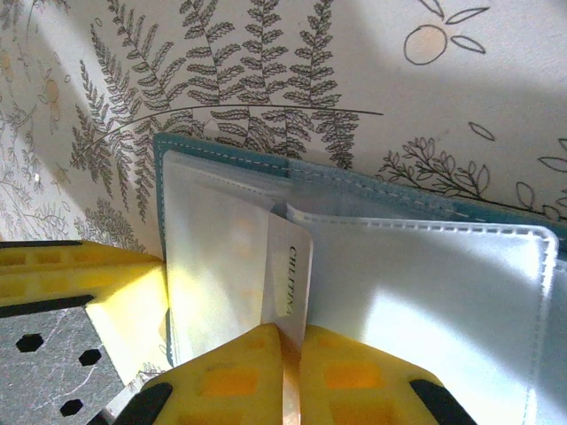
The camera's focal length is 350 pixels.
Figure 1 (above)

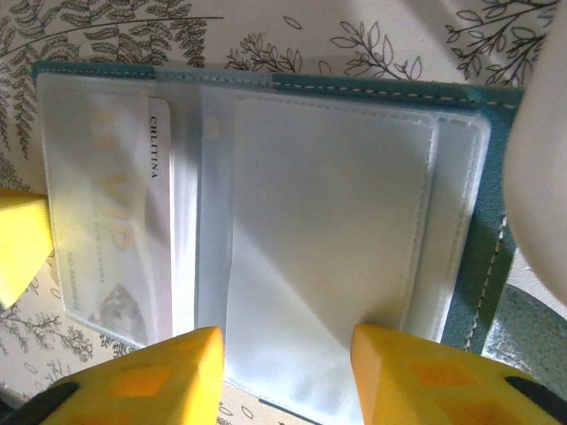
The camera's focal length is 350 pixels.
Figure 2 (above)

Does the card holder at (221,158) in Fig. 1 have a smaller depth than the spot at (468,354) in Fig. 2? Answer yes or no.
No
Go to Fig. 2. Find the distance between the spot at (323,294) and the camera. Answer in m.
0.093
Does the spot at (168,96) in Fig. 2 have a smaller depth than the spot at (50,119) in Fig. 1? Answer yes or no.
Yes
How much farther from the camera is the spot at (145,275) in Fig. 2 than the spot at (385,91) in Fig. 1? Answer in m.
0.037
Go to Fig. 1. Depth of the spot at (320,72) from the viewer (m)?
0.086
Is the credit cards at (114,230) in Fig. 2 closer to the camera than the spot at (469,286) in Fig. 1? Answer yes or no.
No
